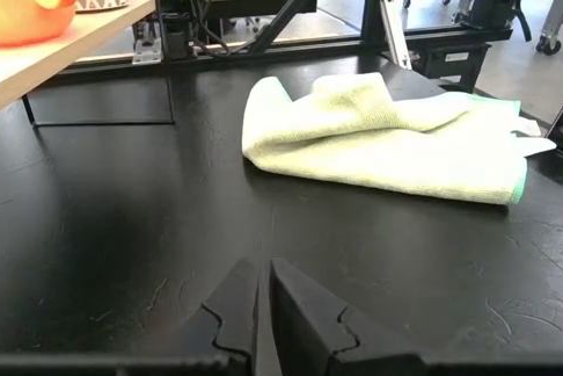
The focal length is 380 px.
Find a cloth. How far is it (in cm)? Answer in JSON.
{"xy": [436, 146], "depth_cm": 34.6}
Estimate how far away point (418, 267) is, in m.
0.268
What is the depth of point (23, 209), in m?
0.355
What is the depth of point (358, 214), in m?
0.320
